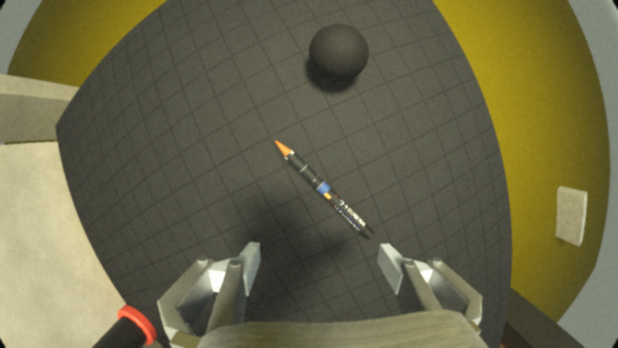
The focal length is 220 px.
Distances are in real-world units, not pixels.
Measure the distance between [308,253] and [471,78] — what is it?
30.4 centimetres

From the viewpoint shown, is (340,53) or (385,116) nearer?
(340,53)

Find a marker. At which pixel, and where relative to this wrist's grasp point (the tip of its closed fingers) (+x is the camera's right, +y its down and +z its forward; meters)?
(325, 190), offset (0.011, -0.025, 0.107)

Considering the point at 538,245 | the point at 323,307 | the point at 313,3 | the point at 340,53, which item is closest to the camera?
the point at 340,53

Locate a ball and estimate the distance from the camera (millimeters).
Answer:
(339,52), 158 millimeters

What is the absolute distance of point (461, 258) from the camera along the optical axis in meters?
0.240

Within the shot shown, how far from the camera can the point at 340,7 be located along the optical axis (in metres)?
0.200

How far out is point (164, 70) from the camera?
8.17 inches

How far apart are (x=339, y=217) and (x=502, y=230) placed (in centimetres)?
27.3

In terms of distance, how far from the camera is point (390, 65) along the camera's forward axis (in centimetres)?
20.9

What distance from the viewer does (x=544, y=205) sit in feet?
3.193

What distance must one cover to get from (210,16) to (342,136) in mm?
221

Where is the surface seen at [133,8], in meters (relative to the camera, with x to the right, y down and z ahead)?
(-1.165, -1.100, 0.797)

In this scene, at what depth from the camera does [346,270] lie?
0.239m

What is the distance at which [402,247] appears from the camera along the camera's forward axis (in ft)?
0.773

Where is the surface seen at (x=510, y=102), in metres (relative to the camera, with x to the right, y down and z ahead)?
(1.251, -0.441, 0.886)

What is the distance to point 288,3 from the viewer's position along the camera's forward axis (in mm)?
199

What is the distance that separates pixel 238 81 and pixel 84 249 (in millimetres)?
482

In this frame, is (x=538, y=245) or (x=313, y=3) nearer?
(x=313, y=3)
